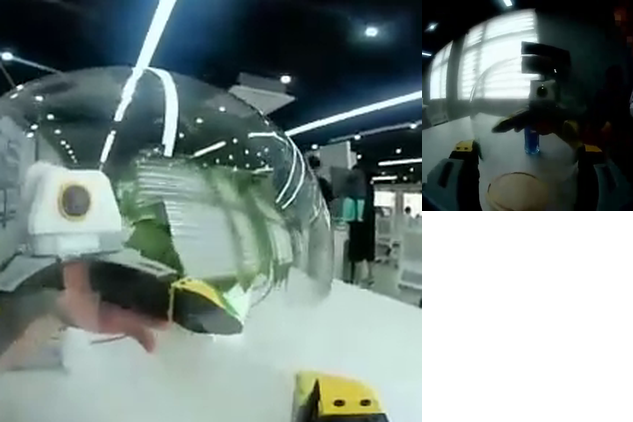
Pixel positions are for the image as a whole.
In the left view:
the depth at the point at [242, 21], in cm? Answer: 262 centimetres
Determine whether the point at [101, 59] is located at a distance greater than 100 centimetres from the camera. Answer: yes
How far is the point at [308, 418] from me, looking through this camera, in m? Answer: 0.08 metres
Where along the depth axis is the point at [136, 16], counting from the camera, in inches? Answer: 96 inches
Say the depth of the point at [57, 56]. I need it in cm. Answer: 295 centimetres
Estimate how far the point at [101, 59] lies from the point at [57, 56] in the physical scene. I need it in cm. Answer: 52 centimetres
